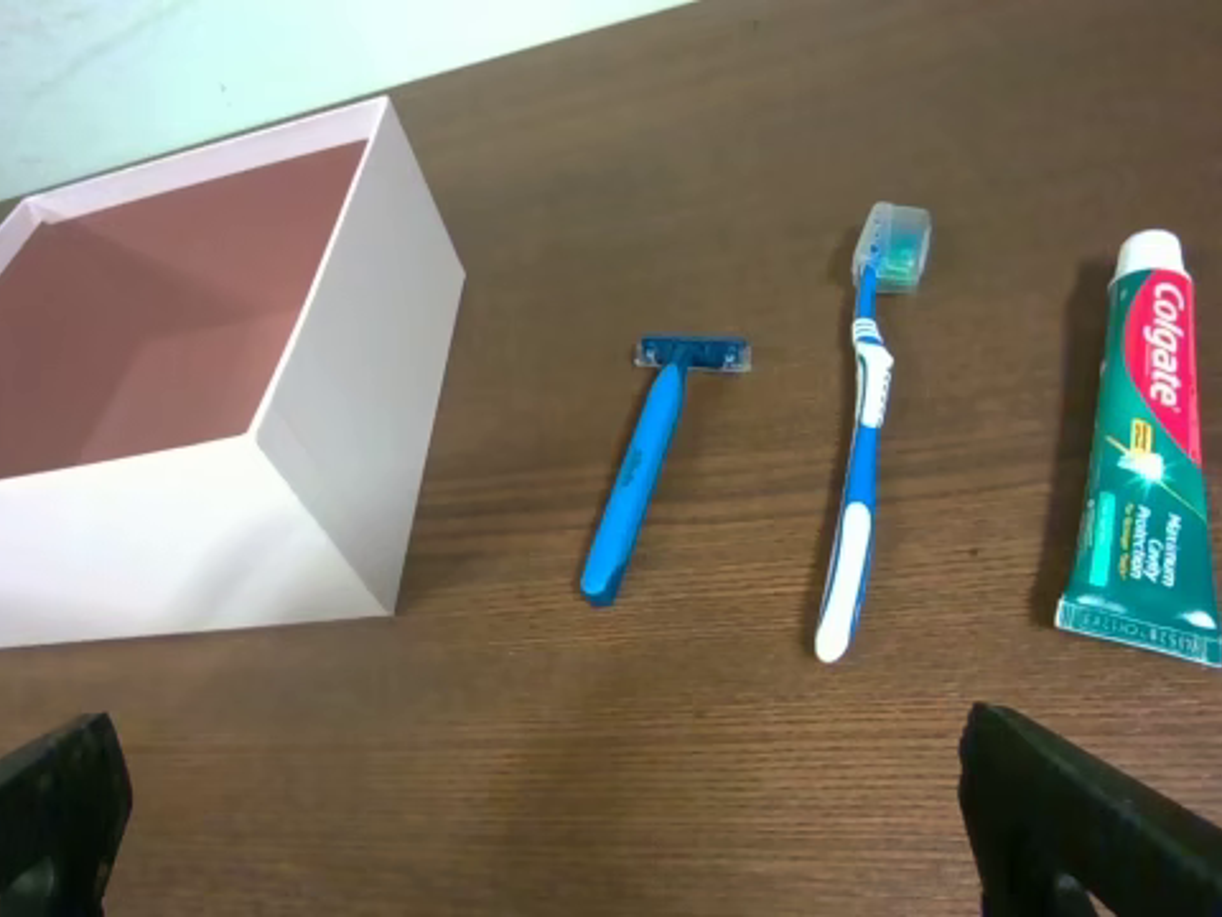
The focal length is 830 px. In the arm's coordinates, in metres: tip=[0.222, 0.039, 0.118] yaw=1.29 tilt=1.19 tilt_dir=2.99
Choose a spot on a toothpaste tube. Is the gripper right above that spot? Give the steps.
Toothpaste tube: at (1136, 599)
Where the gripper would land: below the image
Offset right in the image ≈ 0.121 m
Offset up in the image ≈ 0.074 m
Image right, in the arm's axes = (cos(yaw), sin(yaw)) = (cos(1.29), sin(1.29)) = (0.277, 0.961)
Image up, in the arm's axes = (-sin(yaw), cos(yaw)) = (-0.961, 0.277)
Move = offset right × image right + offset up × image up = 0.121 × (0.277, 0.961) + 0.074 × (-0.961, 0.277) = (-0.038, 0.137) m
New position = tip + move = (0.222, 0.039) + (-0.038, 0.137) = (0.184, 0.176) m
Length of the move = √((-0.038)² + 0.137²) = 0.142 m
Lined up (within 0.02 m)? 0.142 ≥ 0.02, so no
